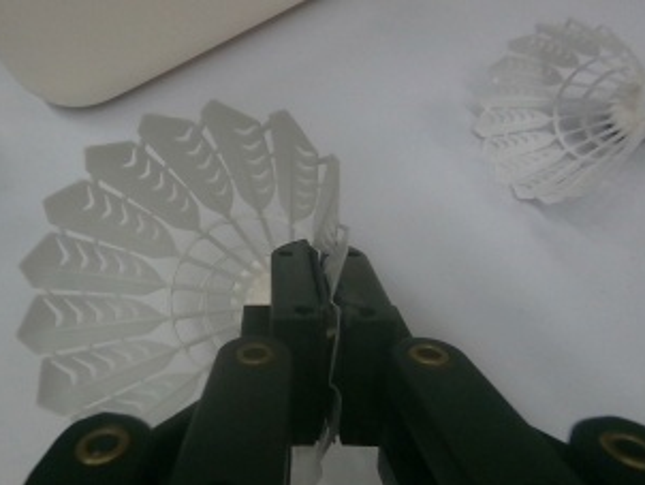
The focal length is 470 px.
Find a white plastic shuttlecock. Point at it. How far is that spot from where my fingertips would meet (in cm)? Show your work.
Where the fingertips would meet: pixel (305, 283), depth: about 11.2 cm
White plastic shuttlecock: pixel (575, 103), depth: about 19.7 cm
Ahead = object depth - fingertip depth = 19.7 - 11.2 = 8.5 cm
Right of the fingertips: about 12.2 cm
Down from the fingertips: about -7.1 cm
Total distance = sqrt(ahead^2 + right^2 + down^2) = sqrt(8.5^2 + 12.2^2 + (-7.1)^2) = 16.5 cm
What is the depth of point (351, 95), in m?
0.218
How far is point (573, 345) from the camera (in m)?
0.162
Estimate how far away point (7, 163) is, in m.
0.210
